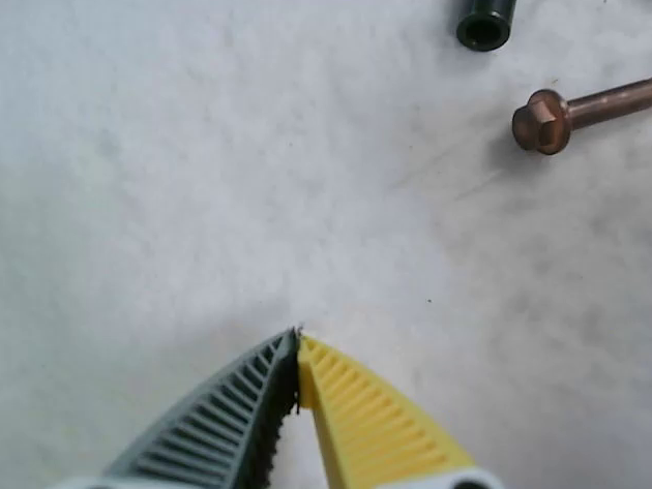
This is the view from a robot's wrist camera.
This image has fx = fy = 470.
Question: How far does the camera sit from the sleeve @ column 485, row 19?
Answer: About 160mm.

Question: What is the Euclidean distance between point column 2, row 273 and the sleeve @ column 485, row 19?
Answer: approx 184mm

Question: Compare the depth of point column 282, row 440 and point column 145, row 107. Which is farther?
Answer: point column 145, row 107

